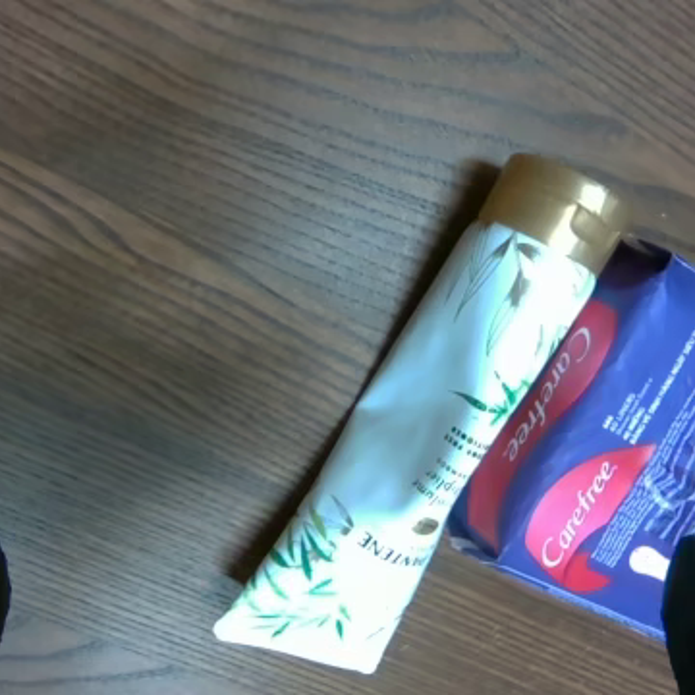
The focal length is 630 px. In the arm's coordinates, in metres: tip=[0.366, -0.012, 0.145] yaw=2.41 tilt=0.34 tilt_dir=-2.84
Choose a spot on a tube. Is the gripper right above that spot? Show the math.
Tube: pixel (317, 609)
Spot straight below the gripper: (253, 371)
Error right in the picture ≈ 0.021 m
Error up in the picture ≈ -0.086 m
Picture right, in the arm's axes = (cos(yaw), sin(yaw)) = (cos(2.41), sin(2.41)) = (-0.744, 0.668)
Picture up, in the arm's axes = (-sin(yaw), cos(yaw)) = (-0.668, -0.744)
Move = error right · picture right + error up · picture up = 0.021 · (-0.744, 0.668) + (-0.086) · (-0.668, -0.744) = (0.042, 0.078) m
Goal = tip + move = (0.366, -0.012) + (0.042, 0.078) = (0.408, 0.066) m
Length of the move = √(0.042² + 0.078²) = 0.089 m
Lined up (within 0.02 m)? 0.089 ≥ 0.02, so no
